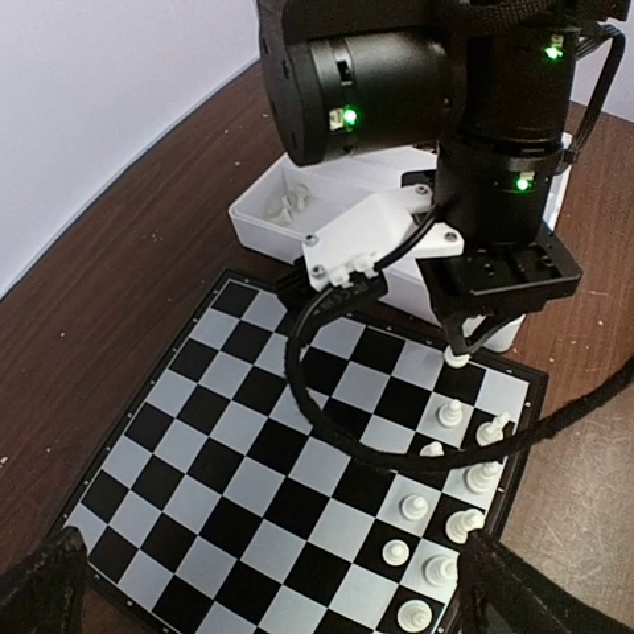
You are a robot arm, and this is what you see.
Moving forward 6 centimeters along where it's aimed, does the hand stay short of the small white nub near (x=396, y=551)? yes
Moving forward 6 centimeters along where it's aimed, does the hand stay short of the white pawn near (x=458, y=527)? yes
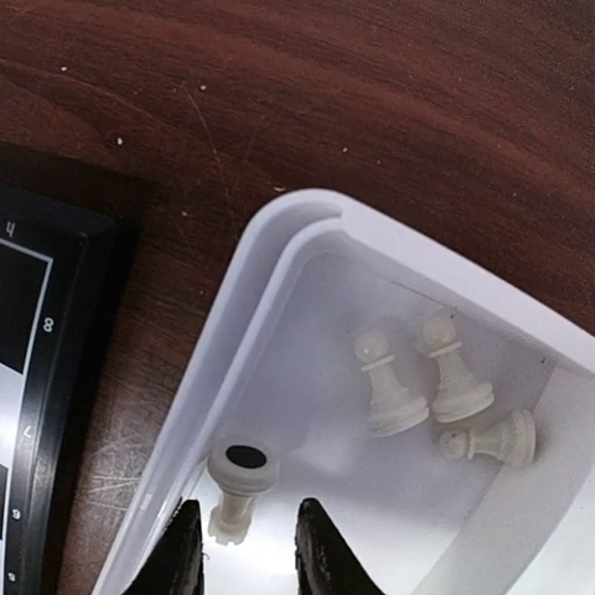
Moving forward 1 centimeter along where it's aimed, does the hand stay short of the white tray near (x=324, y=269)? yes
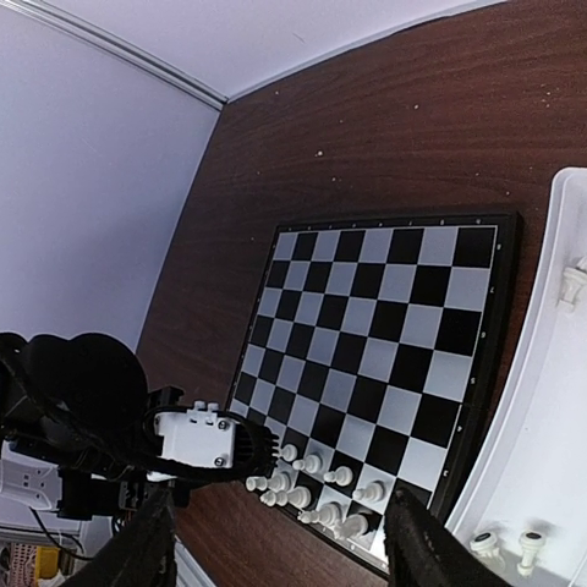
Moving forward 10 centimeters along where it's aimed, does the hand stay short of the board near (x=369, y=357)? yes
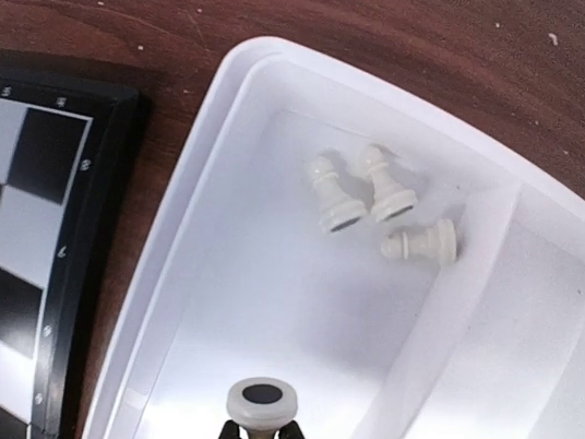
Moving forward 8.4 centimeters along where it's aimed, does the hand stay short of the white tray near (x=339, y=318)? no
